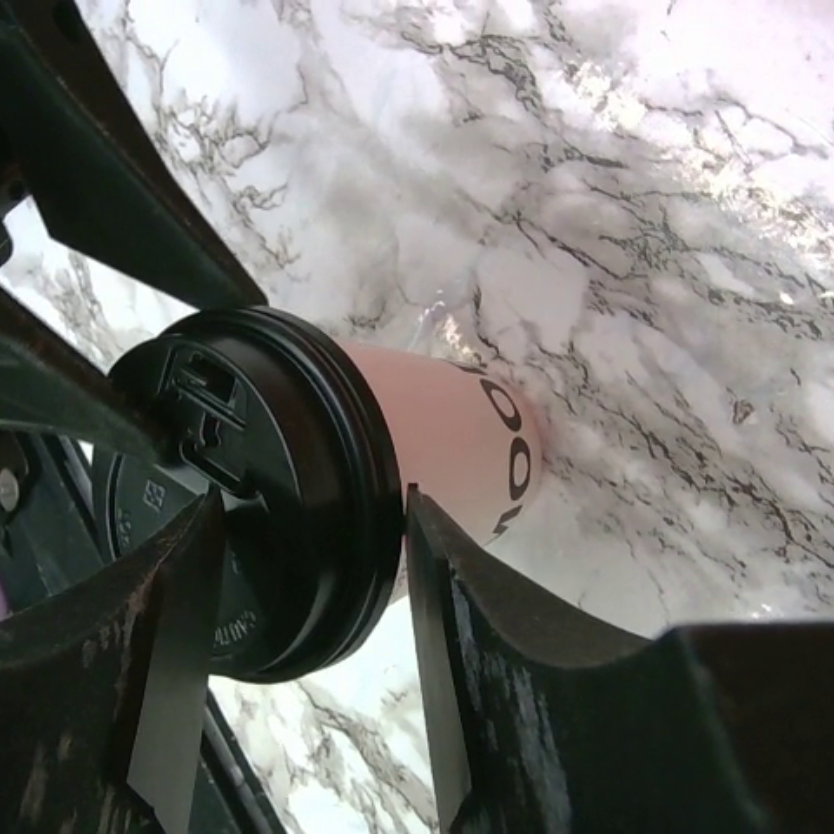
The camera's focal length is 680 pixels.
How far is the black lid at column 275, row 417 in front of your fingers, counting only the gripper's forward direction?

0.7cm

